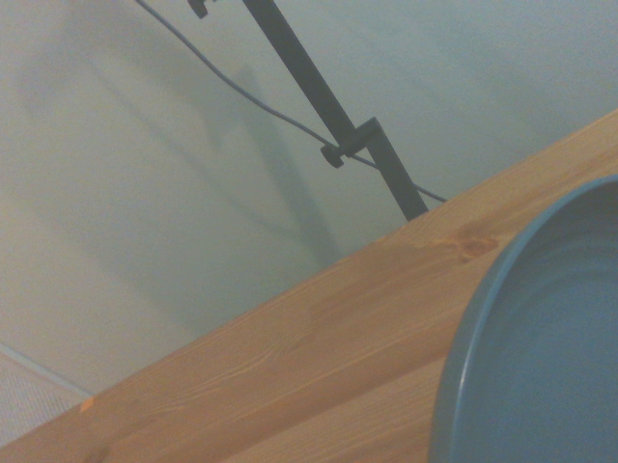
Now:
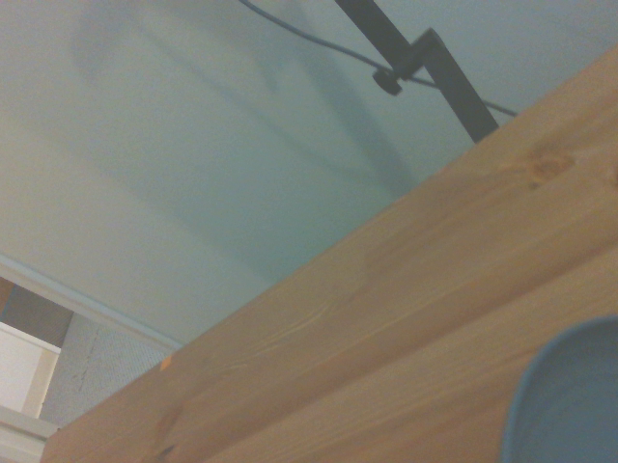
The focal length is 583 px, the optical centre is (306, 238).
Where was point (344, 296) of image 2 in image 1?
[289, 345]
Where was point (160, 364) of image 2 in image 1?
[80, 405]
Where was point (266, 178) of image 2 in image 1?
[196, 227]
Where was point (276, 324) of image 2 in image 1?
[217, 368]
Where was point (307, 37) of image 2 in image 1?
[266, 107]
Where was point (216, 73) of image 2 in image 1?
[165, 124]
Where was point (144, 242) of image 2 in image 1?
[57, 279]
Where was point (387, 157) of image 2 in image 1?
[313, 218]
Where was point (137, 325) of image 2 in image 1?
[32, 365]
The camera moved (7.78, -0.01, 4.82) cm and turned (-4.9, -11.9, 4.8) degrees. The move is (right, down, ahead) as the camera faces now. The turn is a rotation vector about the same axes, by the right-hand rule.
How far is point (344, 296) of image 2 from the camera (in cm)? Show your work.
In image 1: (289, 345)
Lens distortion: small
Corrected for the turn = (289, 345) rotated by (4.9, 11.9, -4.8) degrees = (418, 291)
Shift in x = 418 - 344 = 74 px
Pixels from centre = 418 - 306 = 112 px
Depth = (focal length × move right - pixels from centre × move ahead) / shift = (583 × 7.78 - 112 × 4.82) / 74 = (4535.74 - 539.84) / 74 = 3995.9 / 74 = 54.0 cm
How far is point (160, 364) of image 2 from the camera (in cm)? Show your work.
In image 1: (80, 405)
Lens distortion: small
Corrected for the turn = (80, 405) rotated by (4.9, 11.9, -4.8) degrees = (225, 357)
Shift in x = 225 - 160 = 65 px
Pixels from centre = 225 - 306 = -81 px
Depth = (focal length × move right - pixels from centre × move ahead) / shift = (583 × 7.78 - (-81) × 4.82) / 65 = (4535.74 - (-390.42)) / 65 = 4926.16 / 65 = 75.8 cm
